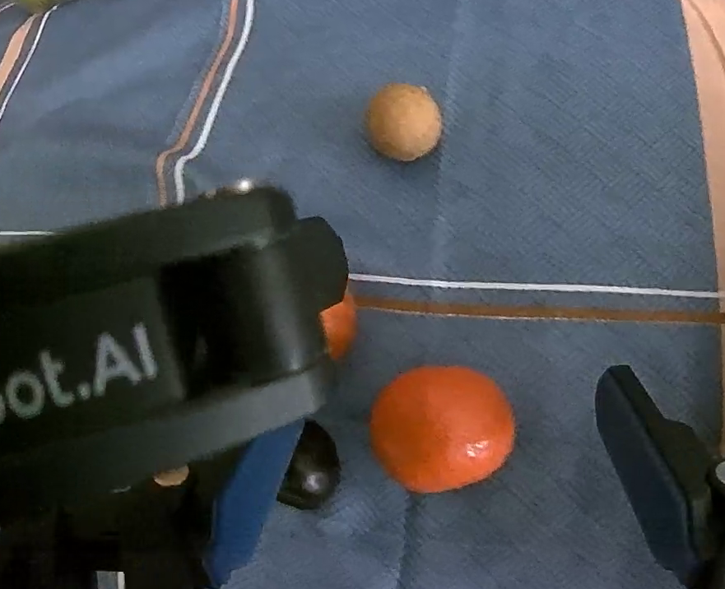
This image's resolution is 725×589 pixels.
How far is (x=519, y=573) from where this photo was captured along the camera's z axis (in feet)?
0.427

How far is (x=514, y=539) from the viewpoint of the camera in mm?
133

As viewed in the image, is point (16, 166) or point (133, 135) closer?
point (133, 135)

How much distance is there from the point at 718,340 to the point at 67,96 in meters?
0.337

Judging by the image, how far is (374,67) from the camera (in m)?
0.189

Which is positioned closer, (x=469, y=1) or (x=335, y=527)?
(x=335, y=527)

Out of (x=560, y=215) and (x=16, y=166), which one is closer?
(x=560, y=215)

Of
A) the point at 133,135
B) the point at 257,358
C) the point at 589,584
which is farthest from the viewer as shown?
the point at 133,135

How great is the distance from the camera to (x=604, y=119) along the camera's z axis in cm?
15.6

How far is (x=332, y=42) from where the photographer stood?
198 mm

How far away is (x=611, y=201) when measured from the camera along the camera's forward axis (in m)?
0.150

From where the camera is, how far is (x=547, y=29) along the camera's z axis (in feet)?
0.559

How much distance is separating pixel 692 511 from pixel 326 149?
165mm

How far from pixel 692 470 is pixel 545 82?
14.8cm

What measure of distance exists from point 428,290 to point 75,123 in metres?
0.216

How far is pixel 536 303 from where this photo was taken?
15.0 centimetres

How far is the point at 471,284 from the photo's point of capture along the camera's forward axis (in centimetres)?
15.7

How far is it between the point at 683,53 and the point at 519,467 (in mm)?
164

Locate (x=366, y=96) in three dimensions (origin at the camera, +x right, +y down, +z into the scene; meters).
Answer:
(0.000, -0.076, 0.186)

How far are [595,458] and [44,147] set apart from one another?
301 mm

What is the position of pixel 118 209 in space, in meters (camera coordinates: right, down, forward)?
(-0.111, -0.035, 0.206)

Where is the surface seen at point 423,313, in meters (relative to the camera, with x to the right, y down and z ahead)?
(0.019, 0.006, 0.159)

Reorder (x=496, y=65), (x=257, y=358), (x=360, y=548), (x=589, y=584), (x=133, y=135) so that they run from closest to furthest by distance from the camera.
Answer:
(x=257, y=358), (x=589, y=584), (x=360, y=548), (x=496, y=65), (x=133, y=135)
